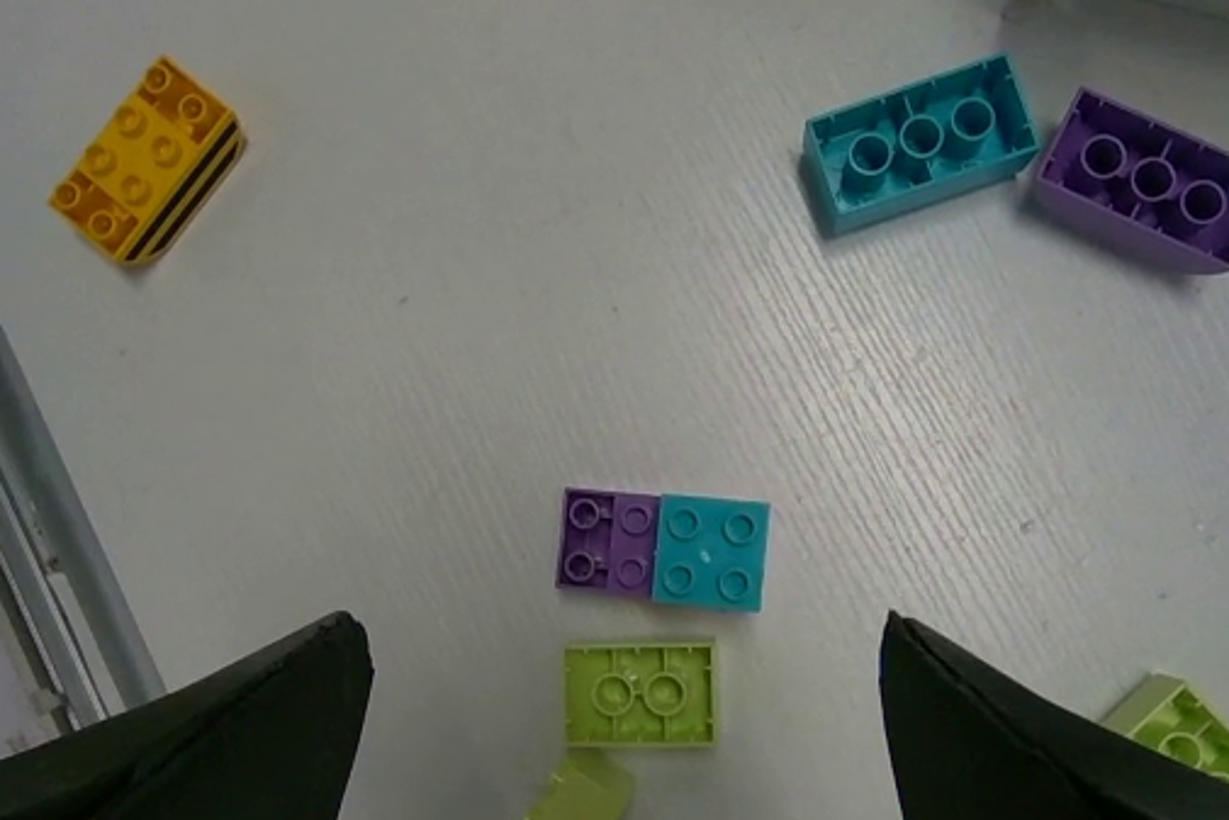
1. Once the image is turned upside down by a half-turn rotation, is the lime green brick at x=648, y=689 on the left or right of the purple brick at x=1145, y=188?
right
2. If the picture were mirrored vertically, on which side of the purple brick at x=1145, y=188 would the lime green brick at x=648, y=689 show up, left or right?
left
3. If you convert top-origin pixel y to y-up coordinates using y' = height - y, which has the larger y', the purple brick at x=1145, y=188 or the lime green brick at x=648, y=689?
the purple brick
